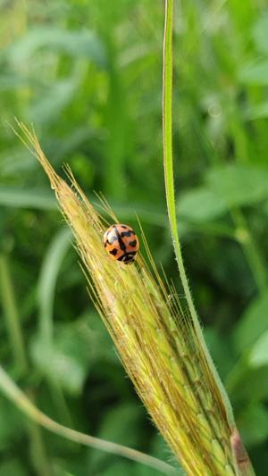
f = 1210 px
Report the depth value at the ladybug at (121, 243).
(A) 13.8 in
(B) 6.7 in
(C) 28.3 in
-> B
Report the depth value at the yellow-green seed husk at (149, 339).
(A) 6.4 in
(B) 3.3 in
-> A
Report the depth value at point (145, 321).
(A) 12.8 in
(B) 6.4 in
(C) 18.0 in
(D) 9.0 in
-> B
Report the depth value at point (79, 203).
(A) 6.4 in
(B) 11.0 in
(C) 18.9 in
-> A
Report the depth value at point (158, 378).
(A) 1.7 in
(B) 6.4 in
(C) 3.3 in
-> B
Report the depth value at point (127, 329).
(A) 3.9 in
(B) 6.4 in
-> B
